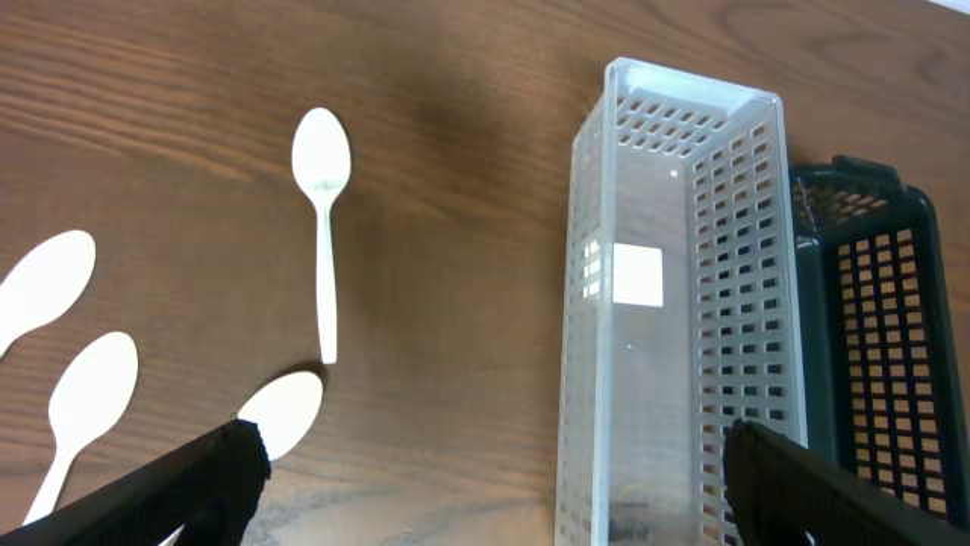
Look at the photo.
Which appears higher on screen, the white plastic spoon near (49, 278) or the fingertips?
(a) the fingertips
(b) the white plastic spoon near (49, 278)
(b) the white plastic spoon near (49, 278)
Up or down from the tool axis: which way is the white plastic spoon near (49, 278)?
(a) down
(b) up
(a) down
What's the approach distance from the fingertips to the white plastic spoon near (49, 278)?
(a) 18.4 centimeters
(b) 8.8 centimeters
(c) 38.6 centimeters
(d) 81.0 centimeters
(a) 18.4 centimeters
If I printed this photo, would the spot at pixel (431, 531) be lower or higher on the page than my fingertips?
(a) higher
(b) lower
(b) lower
